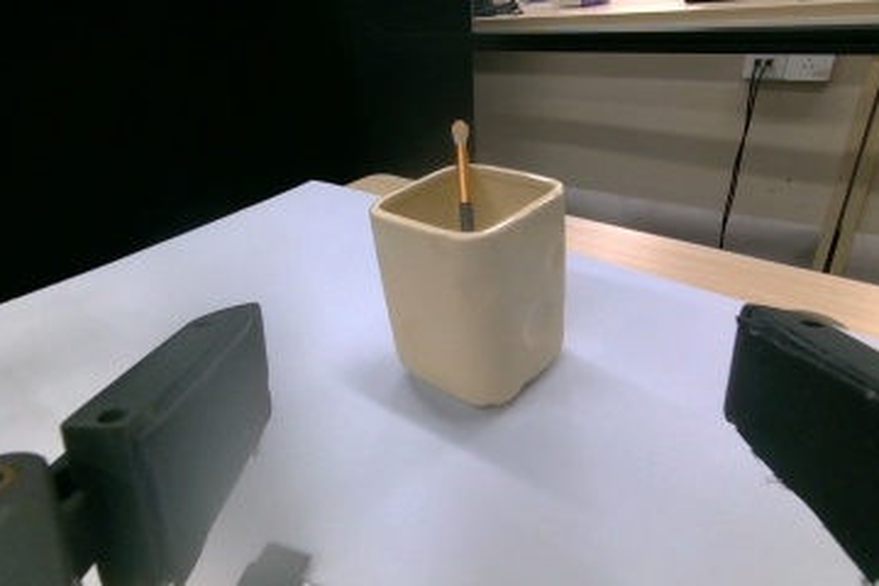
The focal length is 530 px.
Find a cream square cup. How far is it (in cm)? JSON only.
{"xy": [474, 284], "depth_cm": 24.7}
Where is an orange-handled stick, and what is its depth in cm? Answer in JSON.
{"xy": [462, 174], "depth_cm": 30.9}
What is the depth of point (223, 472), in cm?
7.7
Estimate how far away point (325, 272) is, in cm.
45.8
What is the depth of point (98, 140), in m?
0.929
